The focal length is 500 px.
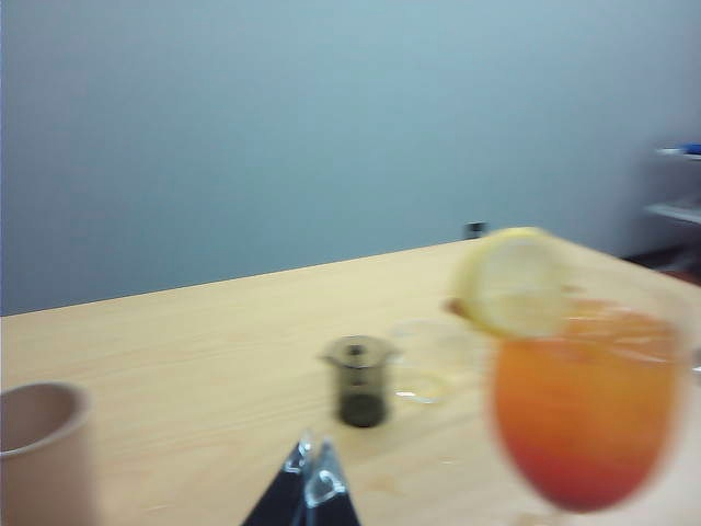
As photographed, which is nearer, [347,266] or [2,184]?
[347,266]

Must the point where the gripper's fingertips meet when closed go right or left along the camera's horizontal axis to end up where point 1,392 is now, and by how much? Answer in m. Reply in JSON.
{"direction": "left", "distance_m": 0.225}

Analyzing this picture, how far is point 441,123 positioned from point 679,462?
1.881 metres

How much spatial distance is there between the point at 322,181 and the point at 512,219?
1.093 meters

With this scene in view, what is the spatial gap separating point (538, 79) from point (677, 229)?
153.6 cm

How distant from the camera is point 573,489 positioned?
0.207 meters

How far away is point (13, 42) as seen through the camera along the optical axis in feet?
4.339

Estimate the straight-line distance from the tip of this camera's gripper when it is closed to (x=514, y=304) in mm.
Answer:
133

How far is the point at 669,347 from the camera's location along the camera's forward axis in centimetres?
18.9

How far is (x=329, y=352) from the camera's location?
0.442 m

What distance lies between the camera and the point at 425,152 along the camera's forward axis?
2127 millimetres

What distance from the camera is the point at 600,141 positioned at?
2522 mm

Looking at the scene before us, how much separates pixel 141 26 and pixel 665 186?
2.751 meters

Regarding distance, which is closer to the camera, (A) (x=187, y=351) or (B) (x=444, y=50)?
(A) (x=187, y=351)

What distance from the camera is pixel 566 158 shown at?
2484 mm

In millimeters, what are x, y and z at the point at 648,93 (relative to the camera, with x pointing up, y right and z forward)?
(859, 1455, 2515)

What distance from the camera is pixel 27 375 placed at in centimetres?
51.8

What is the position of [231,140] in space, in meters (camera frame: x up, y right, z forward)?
(0.419, -0.435, 1.689)

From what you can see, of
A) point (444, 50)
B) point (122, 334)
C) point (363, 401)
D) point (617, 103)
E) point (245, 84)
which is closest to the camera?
point (363, 401)

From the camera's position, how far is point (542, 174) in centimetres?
246.6

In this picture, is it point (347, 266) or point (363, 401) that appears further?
point (347, 266)

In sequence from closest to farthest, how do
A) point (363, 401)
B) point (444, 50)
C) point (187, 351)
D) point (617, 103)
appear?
point (363, 401)
point (187, 351)
point (444, 50)
point (617, 103)

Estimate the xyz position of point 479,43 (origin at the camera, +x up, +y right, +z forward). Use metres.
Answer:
(0.906, 0.489, 2.048)

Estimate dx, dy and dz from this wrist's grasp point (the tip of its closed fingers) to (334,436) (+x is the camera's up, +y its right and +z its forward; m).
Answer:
(-0.109, -0.012, 0.330)

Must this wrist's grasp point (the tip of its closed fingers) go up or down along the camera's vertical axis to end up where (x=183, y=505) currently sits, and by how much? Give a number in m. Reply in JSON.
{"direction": "down", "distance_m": 0.135}

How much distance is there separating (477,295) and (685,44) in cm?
296.3

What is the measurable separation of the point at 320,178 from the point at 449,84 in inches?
26.80
